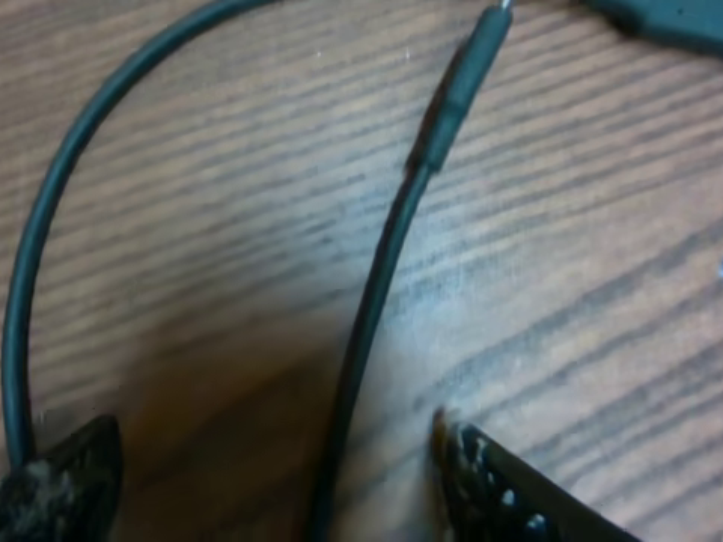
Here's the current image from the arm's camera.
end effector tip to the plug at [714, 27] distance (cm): 12.8
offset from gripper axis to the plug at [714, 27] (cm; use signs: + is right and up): [9.3, 7.4]
